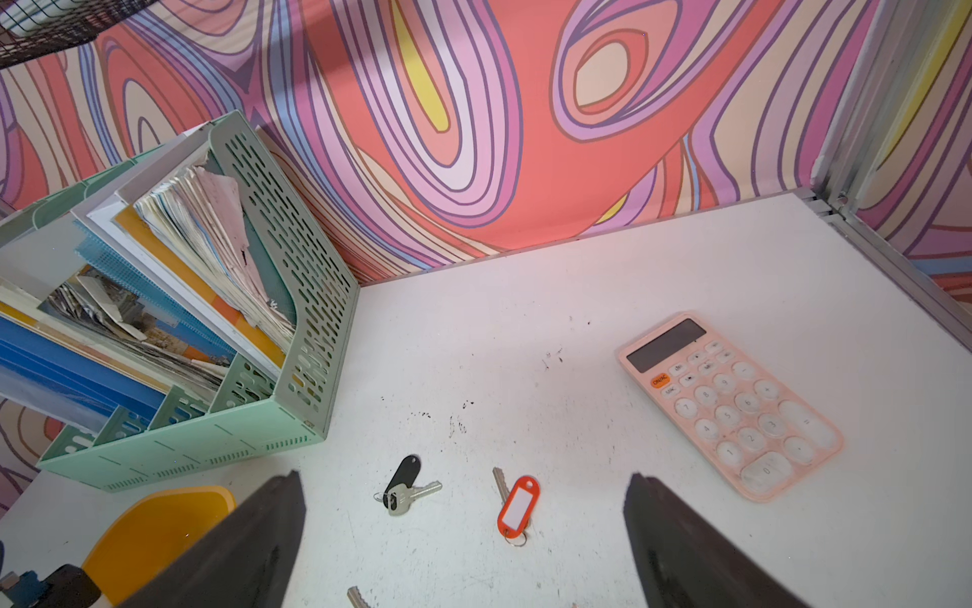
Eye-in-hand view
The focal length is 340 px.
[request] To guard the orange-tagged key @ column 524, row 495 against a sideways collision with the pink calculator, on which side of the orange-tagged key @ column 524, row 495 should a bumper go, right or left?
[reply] right
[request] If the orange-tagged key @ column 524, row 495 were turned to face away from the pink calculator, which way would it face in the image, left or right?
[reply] left
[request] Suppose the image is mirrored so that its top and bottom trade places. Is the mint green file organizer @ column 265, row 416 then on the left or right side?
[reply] left
